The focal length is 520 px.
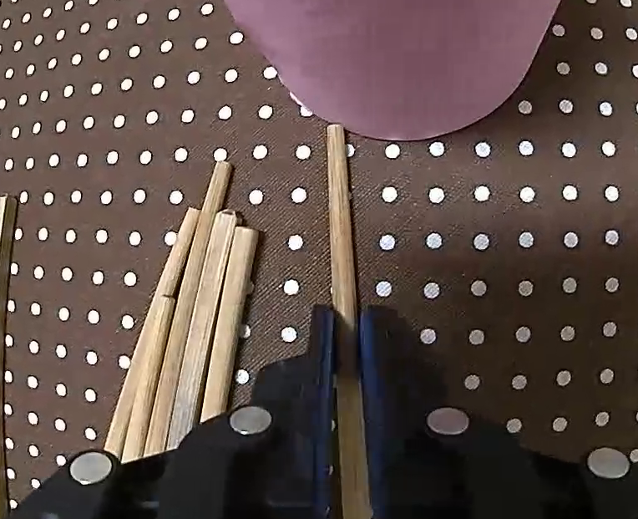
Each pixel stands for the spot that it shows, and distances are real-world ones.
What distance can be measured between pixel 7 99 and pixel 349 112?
5.10 inches

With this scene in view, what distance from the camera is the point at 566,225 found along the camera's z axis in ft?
0.391

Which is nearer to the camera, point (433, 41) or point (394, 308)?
point (433, 41)

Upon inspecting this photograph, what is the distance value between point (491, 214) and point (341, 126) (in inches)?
1.76

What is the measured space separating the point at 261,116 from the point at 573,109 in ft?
0.278

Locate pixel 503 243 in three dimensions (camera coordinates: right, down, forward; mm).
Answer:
(46, -3, 122)

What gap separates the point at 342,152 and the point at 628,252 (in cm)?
7.9

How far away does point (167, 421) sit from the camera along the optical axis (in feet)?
0.423

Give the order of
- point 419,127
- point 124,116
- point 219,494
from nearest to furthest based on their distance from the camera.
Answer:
point 219,494, point 419,127, point 124,116

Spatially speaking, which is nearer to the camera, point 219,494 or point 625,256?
point 219,494

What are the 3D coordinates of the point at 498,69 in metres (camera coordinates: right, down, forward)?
(0.038, -0.039, 0.098)

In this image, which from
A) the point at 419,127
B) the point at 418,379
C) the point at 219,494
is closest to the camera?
the point at 219,494

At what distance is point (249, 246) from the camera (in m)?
0.131

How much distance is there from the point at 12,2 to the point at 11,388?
147mm

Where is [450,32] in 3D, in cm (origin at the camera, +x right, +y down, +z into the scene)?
(2.1, -3.6, 7.5)

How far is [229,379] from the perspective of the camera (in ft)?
0.424

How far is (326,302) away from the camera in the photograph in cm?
12.9

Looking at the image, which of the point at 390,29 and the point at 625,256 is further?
the point at 625,256

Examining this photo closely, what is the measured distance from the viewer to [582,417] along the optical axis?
0.115 metres

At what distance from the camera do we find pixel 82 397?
140mm

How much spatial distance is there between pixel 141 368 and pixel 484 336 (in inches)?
3.53

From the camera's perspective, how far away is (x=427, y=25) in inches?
2.85

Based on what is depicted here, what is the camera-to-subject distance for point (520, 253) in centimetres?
12.1
